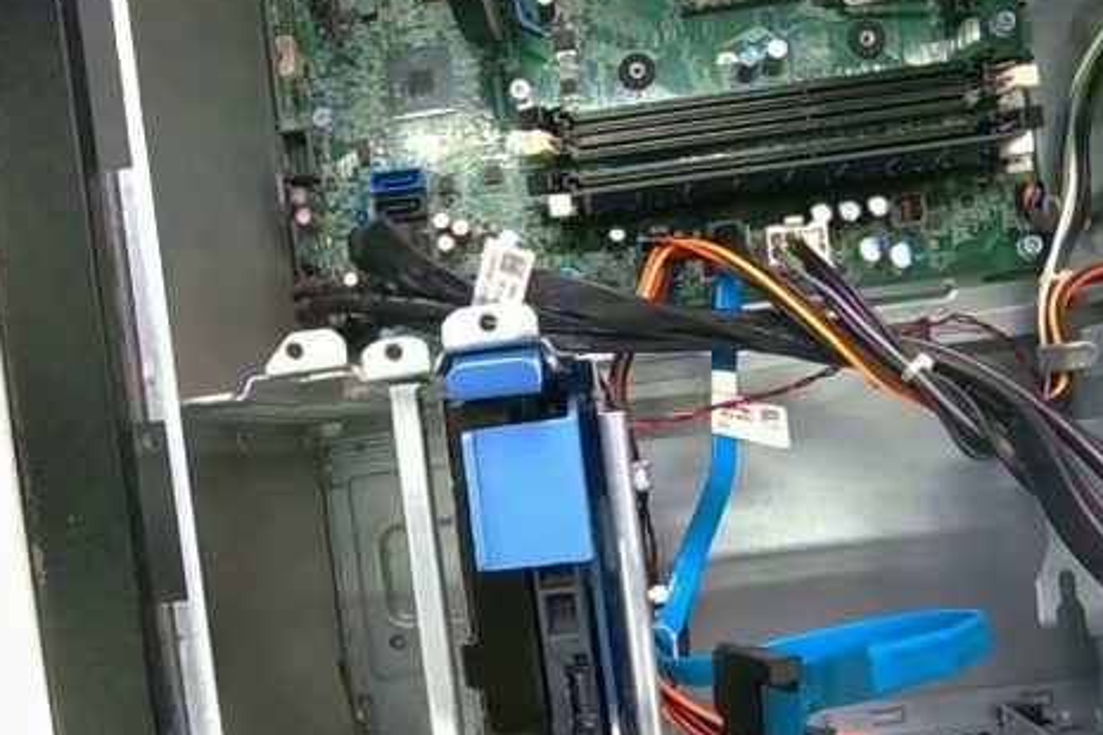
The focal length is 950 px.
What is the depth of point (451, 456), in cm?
17.5
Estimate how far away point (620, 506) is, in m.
0.183
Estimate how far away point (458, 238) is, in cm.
30.8
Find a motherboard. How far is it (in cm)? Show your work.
Position in the image: (584, 65)
Endpoints: (276, 78), (1035, 78)
Size in the image = 1035 - 276 = 759 px
True size ≈ 24.3 cm
Distance = focal length × true size / size in the image = 950 × 24.3 / 759 = 30.4 cm
